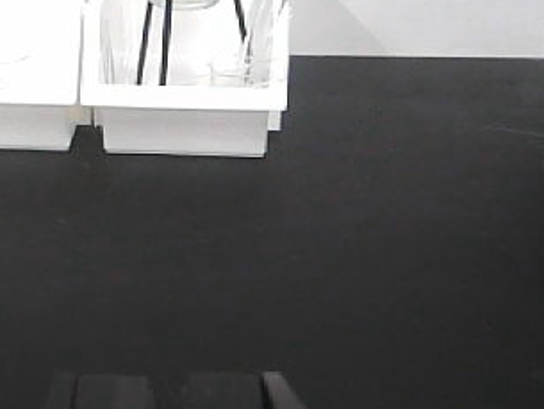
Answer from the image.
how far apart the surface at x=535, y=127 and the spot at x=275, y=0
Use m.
~0.253 metres

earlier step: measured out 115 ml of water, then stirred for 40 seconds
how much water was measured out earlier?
115 ml

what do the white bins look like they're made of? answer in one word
plastic

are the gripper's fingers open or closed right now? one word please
open

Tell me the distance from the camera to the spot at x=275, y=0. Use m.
~0.676 metres

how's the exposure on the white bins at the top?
very bright, partly washed out

